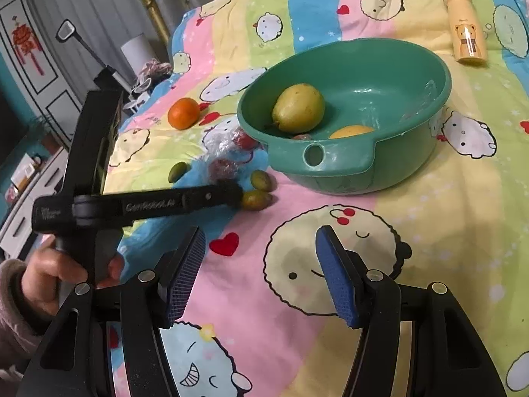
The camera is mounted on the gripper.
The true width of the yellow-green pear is 56 millimetres.
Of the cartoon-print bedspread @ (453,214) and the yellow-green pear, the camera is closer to the cartoon-print bedspread.
